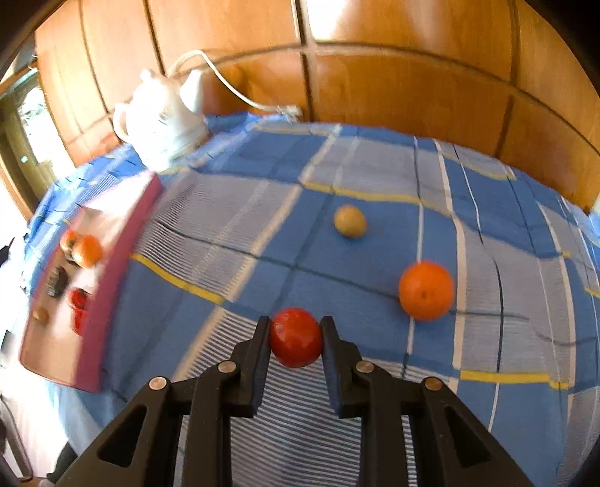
[request] How wide is the small yellow fruit located at (348, 218), so I know how far to open the claw in centimeters? Leave out the unit.
[reply] 2.7
[request] please estimate depth for the orange located at (426, 288)
Give it in centimeters. Leave out the unit.
[reply] 12.4
[request] Tell me the distance from the camera to the small yellow fruit located at (348, 218). Give it in centimeters. Leave out the unit.
[reply] 18.5
